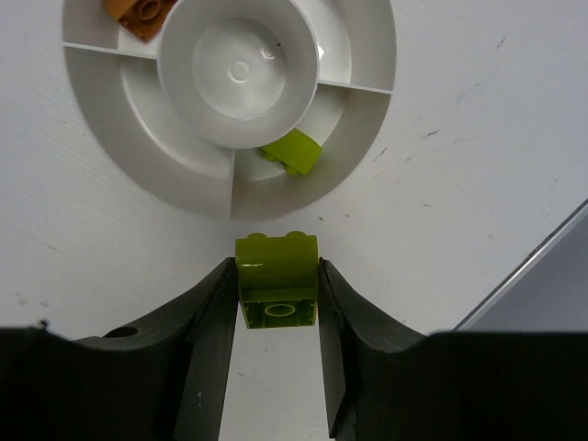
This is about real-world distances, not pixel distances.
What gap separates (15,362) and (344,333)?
5.8cm

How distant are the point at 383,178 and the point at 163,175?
0.172m

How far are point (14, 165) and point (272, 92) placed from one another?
188 mm

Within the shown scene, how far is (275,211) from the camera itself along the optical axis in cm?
19.0

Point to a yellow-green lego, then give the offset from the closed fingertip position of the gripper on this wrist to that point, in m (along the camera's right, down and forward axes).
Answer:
[276, 287], offset (-0.001, 0.008, -0.007)

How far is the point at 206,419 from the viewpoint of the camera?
3.53 inches

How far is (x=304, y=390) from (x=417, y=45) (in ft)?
1.079

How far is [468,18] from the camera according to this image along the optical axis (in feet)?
0.831

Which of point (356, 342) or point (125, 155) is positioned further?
point (125, 155)

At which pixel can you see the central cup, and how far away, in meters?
[241, 69], 0.222 meters

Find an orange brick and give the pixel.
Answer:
(138, 11)

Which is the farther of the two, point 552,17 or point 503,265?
point 503,265

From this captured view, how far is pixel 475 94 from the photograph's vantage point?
27.5 cm

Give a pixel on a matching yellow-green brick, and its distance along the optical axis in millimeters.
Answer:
(292, 152), 213 millimeters

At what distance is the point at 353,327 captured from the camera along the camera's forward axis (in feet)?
0.259

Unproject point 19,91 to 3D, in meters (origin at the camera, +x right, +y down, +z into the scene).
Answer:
(-0.179, -0.088, 0.232)

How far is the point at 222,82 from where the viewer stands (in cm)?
22.3

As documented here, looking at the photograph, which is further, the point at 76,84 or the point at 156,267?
the point at 156,267

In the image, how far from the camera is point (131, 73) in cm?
21.6

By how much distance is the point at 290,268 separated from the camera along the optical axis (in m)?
0.136

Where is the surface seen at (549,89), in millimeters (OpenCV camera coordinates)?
(203, -109, 283)

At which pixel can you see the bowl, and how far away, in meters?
(367, 138), 0.188 meters
